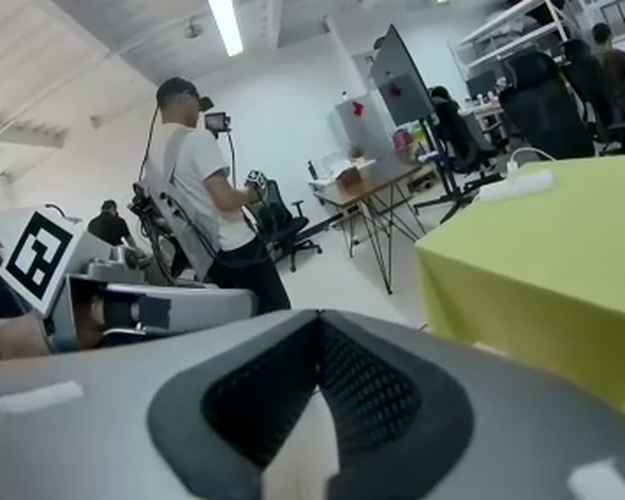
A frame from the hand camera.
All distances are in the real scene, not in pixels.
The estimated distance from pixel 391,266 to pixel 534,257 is 5.6 ft.
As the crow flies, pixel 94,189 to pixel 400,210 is 13.8 ft.
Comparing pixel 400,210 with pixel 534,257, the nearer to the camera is pixel 534,257.
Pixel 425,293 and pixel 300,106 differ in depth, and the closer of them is pixel 425,293.
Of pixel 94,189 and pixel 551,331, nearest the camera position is pixel 551,331.
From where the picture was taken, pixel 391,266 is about 7.0 ft away.
